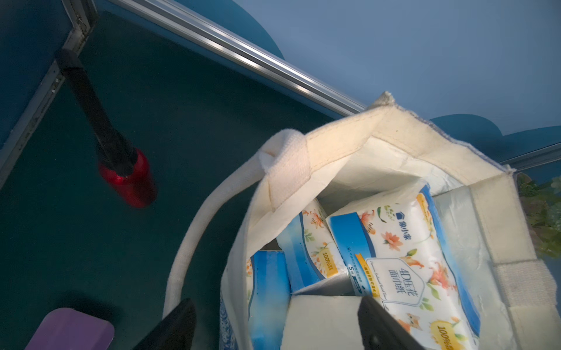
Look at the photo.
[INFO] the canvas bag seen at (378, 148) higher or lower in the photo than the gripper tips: higher
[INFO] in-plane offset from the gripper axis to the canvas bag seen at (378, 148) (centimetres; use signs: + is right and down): 8.2, -4.2
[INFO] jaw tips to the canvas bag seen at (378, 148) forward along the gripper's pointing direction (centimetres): 9.3
